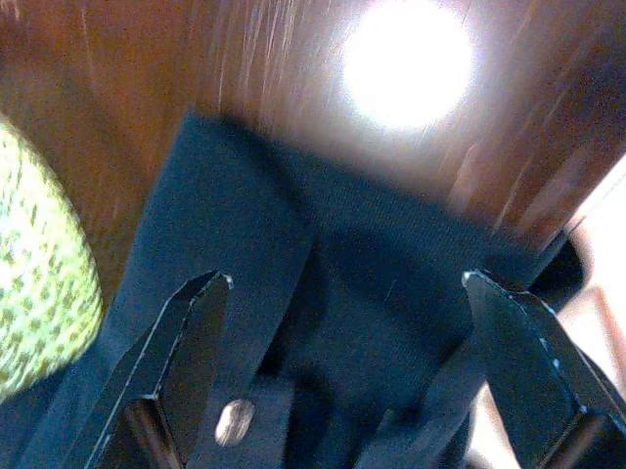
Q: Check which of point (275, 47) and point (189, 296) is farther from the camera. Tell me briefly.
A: Point (275, 47), I'd say.
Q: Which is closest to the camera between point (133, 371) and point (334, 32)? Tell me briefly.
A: Point (133, 371) is closer to the camera.
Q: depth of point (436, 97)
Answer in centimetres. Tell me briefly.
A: Around 12.7 cm.
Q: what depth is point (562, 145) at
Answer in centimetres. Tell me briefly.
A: Roughly 11.9 cm from the viewpoint.
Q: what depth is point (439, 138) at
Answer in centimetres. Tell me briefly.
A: 12.9 cm or so.
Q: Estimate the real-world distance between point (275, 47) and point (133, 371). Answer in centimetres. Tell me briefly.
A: 11.4 cm or so.
